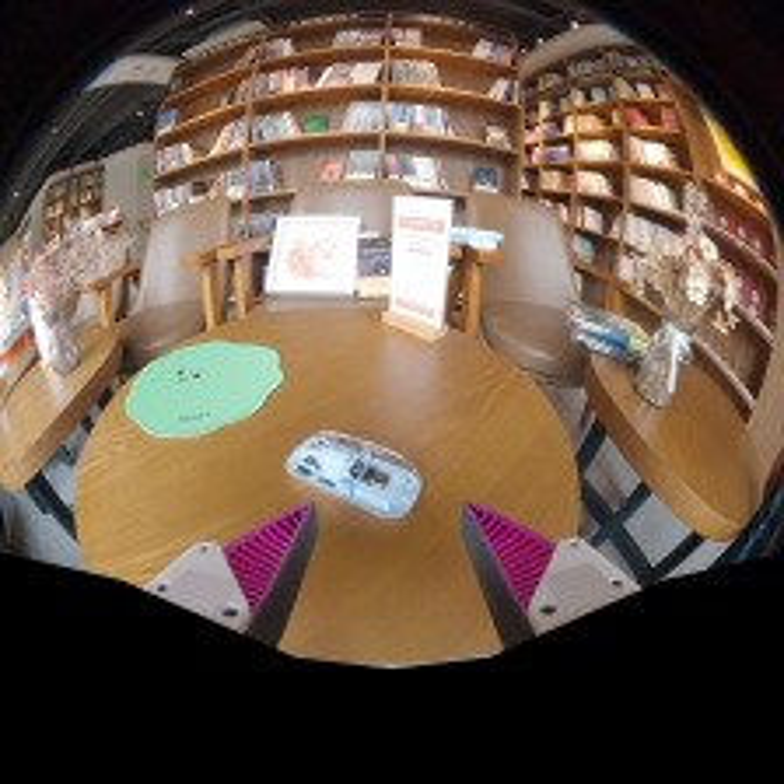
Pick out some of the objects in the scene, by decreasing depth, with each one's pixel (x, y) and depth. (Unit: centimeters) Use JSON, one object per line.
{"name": "book", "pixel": [330, 169], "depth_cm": 166.2}
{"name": "book", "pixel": [488, 180], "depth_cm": 160.0}
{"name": "brown leather chair", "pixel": [523, 306], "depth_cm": 99.6}
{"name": "brown leather chair", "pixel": [369, 201], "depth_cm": 95.0}
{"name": "book", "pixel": [372, 253], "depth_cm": 93.6}
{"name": "white framed picture", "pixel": [309, 253], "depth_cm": 93.2}
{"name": "brown leather chair", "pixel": [166, 309], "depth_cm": 89.3}
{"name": "book", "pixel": [600, 323], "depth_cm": 50.9}
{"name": "white table sign", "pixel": [421, 229], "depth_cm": 40.8}
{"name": "green mouse pad", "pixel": [197, 390], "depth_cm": 33.9}

